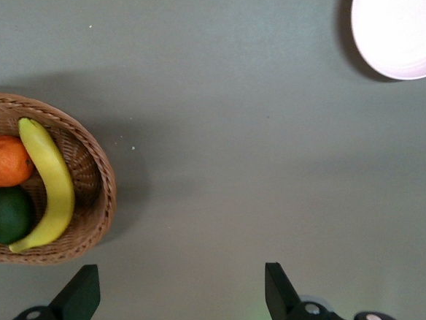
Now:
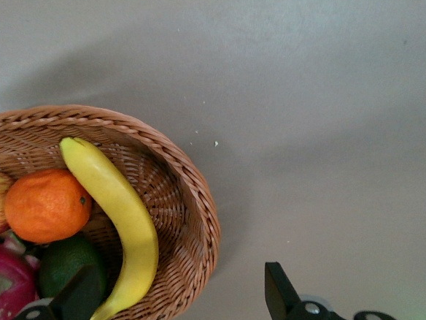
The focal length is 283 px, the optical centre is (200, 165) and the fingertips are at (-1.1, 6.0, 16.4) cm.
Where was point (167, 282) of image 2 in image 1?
[74, 234]
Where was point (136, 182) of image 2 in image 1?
[69, 160]
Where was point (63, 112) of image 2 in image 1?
[27, 102]
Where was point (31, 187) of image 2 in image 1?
out of view
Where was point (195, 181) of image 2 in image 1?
[106, 170]
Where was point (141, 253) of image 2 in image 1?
[59, 209]
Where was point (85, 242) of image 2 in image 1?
[20, 193]
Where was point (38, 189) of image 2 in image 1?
out of view
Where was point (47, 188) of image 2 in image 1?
[2, 149]
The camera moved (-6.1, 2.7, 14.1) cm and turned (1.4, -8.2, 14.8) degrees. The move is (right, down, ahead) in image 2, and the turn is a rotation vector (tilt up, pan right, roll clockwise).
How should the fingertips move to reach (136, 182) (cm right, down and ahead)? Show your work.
Same point in image 1: (69, 160)
Lens distortion: small, but the parallax is too slight for a reliable depth
Estimated depth ≈ 31.2 cm
Right of the camera = (x − centre x) × depth / focal length = (136 − 200) × 31.2 / 283 = -7.1 cm
Down from the camera = (y − centre y) × depth / focal length = (182 − 165) × 31.2 / 283 = 1.9 cm
Offset = (right, down, depth) − fingertips = (-7.1, 1.9, 31.2) − (-1.1, 6.0, 16.4) = (-6.0, -4.1, 14.8) cm
If I closed now, would that point be between the fingertips? no
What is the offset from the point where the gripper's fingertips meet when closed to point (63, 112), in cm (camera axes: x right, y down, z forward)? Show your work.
Same point in image 1: (27, 102)
Lens distortion: small
Corrected for the turn = (27, 102) rotated by (-1.4, 8.2, -14.8) degrees = (70, 151)
Shift in y = 151 − 112 = 39 px
Pixels from centre = 151 − 165 = -14 px
Depth = (focal length × move down − pixels from centre × move ahead) / shift = (283 × 2.7 − (-14) × 14.1) / 39 = (764.1 − (-197.4)) / 39 = 961.5 / 39 = 24.7 cm
Right of the camera ≈ -12.1 cm
Down from the camera ≈ -4.7 cm
Offset = (right, down, depth) − fingertips = (-12.1, -4.7, 24.7) − (-1.1, 6.0, 16.4) = (-11.0, -10.7, 8.3) cm
If I closed now, would that point be between the fingertips? no
